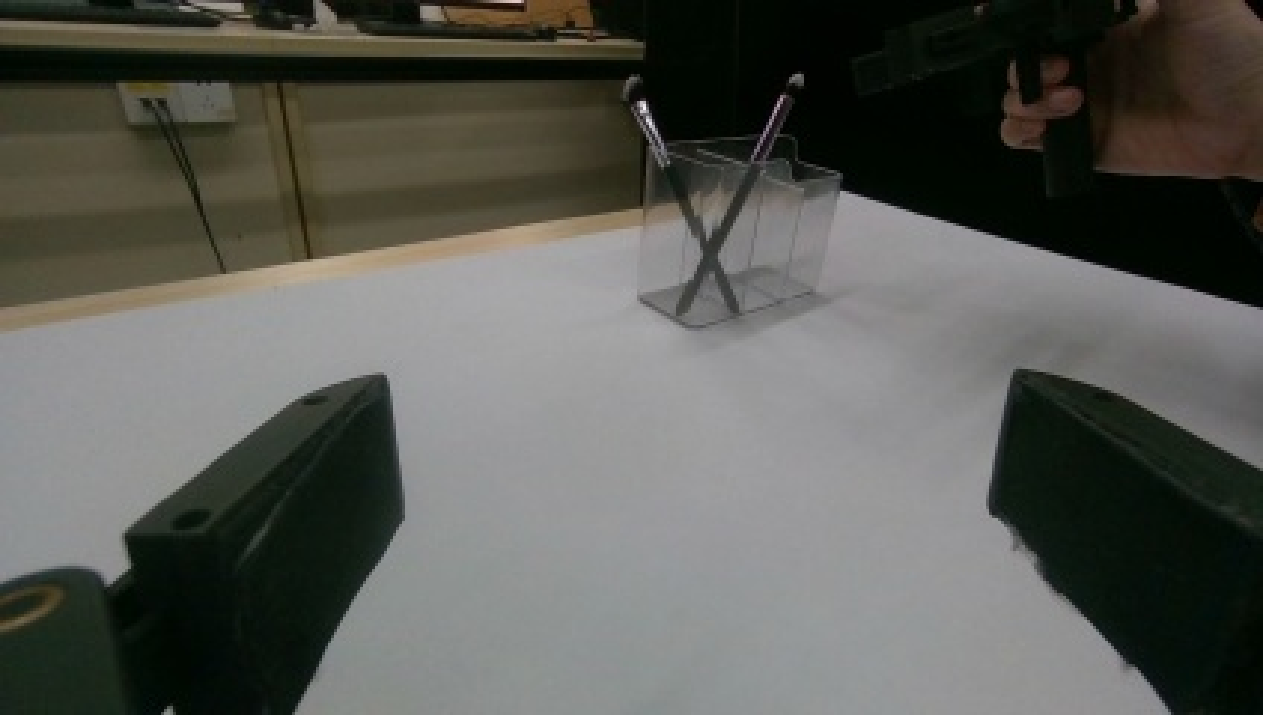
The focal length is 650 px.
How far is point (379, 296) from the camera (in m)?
0.409
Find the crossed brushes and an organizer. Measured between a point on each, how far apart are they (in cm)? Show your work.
Crossed brushes: at (713, 239), depth ~ 37.8 cm
Organizer: at (790, 224), depth ~ 41.4 cm
Difference across the image ~ 5.7 cm
Depth difference = 41.4 - 37.8 = 3.6 cm
Straight-line distance = sqrt(difference across the image**2 + depth difference**2) = sqrt(5.7**2 + 3.6**2) = 6.7 cm
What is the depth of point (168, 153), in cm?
119.4
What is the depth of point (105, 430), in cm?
27.4
